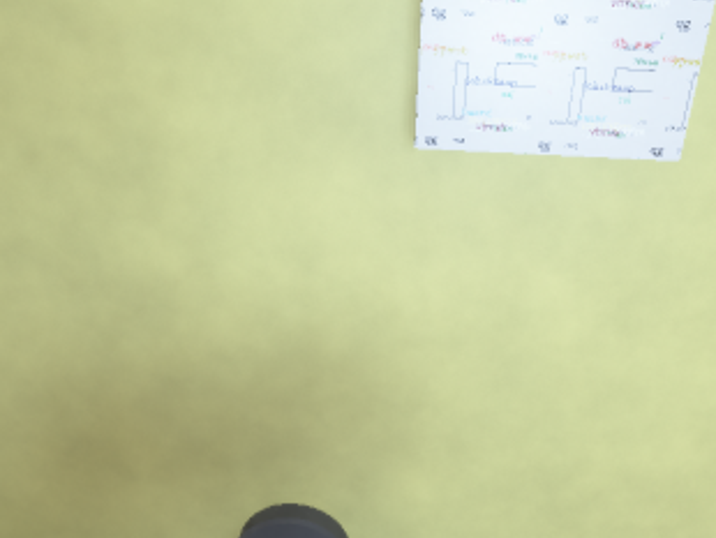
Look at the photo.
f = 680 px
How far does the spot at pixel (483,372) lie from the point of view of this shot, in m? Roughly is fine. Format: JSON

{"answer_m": 0.46}

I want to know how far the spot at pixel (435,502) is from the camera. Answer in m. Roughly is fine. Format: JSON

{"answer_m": 0.50}

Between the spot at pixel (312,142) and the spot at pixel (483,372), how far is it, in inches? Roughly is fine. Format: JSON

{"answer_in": 7}

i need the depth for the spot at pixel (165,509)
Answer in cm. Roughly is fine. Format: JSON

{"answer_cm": 52}

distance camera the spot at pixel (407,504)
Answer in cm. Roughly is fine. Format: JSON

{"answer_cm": 50}

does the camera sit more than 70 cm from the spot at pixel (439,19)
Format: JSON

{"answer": false}

